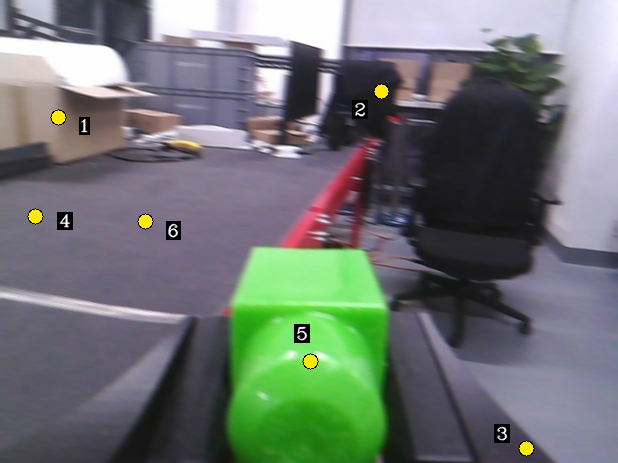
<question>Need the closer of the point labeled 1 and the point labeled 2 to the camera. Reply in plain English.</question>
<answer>It looks like the point labeled 1 is nearer.</answer>
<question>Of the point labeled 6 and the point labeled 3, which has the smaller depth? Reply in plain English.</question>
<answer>The point labeled 3 sits closer.</answer>
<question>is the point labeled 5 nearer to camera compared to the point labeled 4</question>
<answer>Yes.</answer>
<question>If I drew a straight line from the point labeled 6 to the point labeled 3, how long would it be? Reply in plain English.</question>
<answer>About 1.13 meters.</answer>
